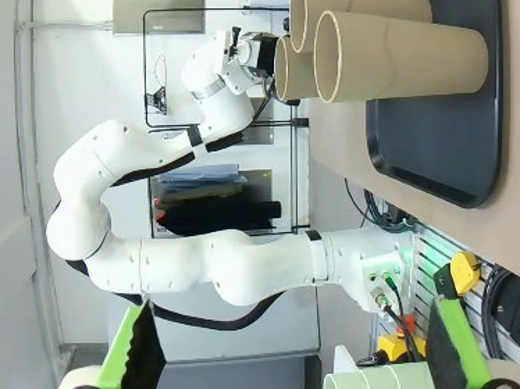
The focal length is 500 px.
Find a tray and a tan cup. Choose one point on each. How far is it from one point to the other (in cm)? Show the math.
Tray: at (438, 142), depth ≈ 57.2 cm
Tan cup: at (367, 56), depth ≈ 42.4 cm
Difference in the image plane ≈ 12.6 cm
Depth difference = 57.2 − 42.4 = 14.8 cm
Total distance = √(difference in the image plane² + depth difference²) = √(12.6² + 14.8²) = 19.4 cm
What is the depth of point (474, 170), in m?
0.497
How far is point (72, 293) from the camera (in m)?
4.237
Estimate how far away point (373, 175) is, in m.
0.781
